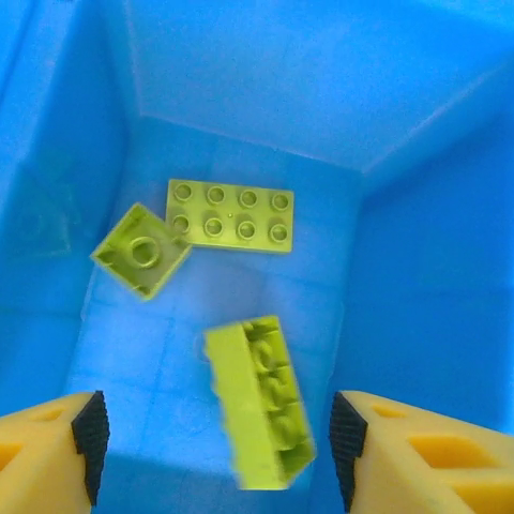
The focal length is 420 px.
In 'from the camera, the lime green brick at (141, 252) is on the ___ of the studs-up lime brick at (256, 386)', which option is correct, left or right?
left
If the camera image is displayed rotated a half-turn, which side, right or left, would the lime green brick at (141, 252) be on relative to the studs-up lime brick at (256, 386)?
right
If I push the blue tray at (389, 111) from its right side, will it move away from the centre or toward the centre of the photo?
toward the centre
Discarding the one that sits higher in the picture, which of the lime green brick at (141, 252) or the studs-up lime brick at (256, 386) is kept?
the studs-up lime brick
